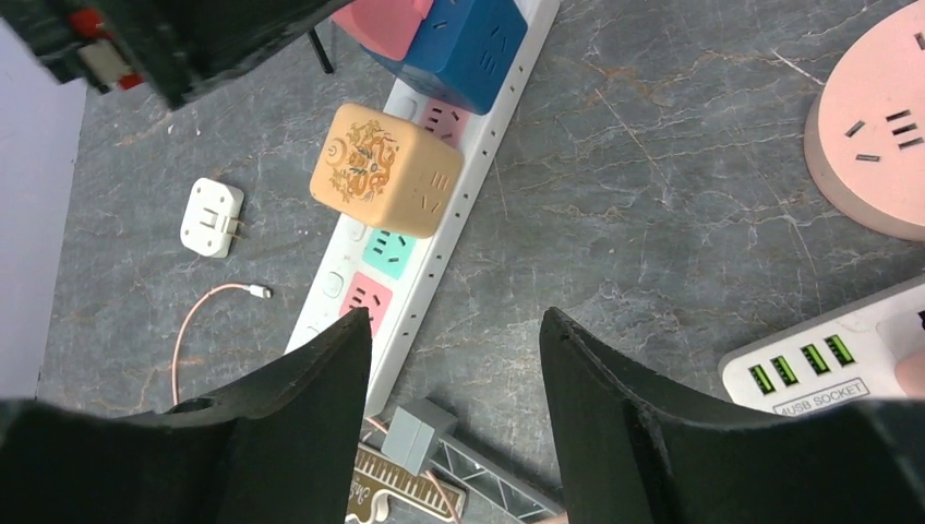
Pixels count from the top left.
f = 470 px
Considering only straight-line distance, is the beige cube @ (386, 169) more than 6cm from the gripper's fingertips? Return a boolean.
True
Should the gripper move to the right or to the left in order to pull away from the power strip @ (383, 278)?
Right
Vertical direction only, in the image: which way is the beige cube @ (386, 169) from the power strip, up or down?
Up
